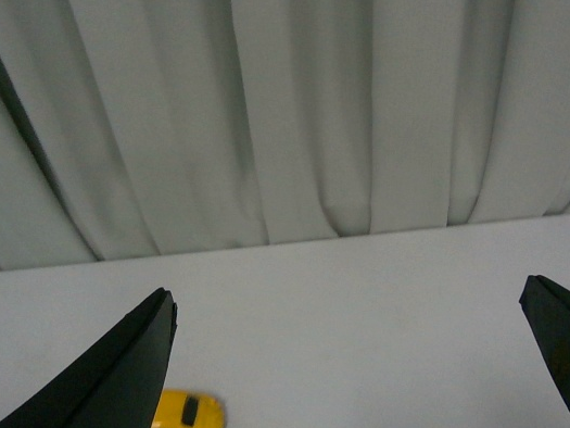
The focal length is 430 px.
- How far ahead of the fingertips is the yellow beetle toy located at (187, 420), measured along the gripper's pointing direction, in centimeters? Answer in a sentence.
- Moving straight along its axis, the tool tip reaches the level of the yellow beetle toy located at (187, 420) after 13 cm.
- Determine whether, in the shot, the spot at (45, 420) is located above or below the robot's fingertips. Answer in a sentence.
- In the shot, the spot at (45, 420) is below the robot's fingertips.
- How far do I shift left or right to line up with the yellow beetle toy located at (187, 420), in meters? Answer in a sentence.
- For the fingers to line up with the yellow beetle toy located at (187, 420), the hand should shift 0.09 m left.
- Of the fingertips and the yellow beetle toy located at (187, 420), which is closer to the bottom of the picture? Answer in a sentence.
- The yellow beetle toy located at (187, 420) is closer to the bottom edge than the fingertips.
